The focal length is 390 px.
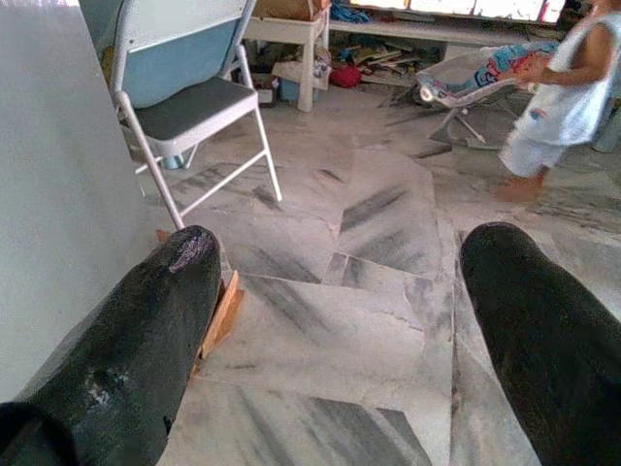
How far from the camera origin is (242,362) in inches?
35.23

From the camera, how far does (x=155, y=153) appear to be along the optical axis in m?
0.87

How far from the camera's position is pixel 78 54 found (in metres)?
0.53

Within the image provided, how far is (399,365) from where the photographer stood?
901mm

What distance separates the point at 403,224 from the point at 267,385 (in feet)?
2.19

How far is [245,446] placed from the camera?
76.8cm

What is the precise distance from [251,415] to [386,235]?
2.153ft

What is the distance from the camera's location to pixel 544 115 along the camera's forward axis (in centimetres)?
119.3

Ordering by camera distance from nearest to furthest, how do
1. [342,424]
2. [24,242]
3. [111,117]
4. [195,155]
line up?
[24,242]
[111,117]
[342,424]
[195,155]

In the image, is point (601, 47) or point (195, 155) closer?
point (601, 47)

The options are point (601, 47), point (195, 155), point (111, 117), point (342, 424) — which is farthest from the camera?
point (195, 155)

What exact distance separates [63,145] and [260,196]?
0.86 m

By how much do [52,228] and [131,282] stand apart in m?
0.52

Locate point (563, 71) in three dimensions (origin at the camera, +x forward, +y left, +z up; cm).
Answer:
(113.2, -73.2, 45.5)

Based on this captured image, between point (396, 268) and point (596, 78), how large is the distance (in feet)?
2.47

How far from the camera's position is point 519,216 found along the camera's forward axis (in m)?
1.32

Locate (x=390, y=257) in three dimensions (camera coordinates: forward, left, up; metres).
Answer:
(1.152, -0.236, -0.084)

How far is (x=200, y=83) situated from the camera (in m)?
1.07

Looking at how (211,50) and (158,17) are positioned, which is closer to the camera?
(158,17)

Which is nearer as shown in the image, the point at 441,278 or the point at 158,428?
the point at 158,428

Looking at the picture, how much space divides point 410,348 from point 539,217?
2.379ft

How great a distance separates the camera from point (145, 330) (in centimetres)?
6.5

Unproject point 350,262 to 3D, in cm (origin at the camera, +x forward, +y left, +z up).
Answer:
(113.0, -11.7, -9.6)
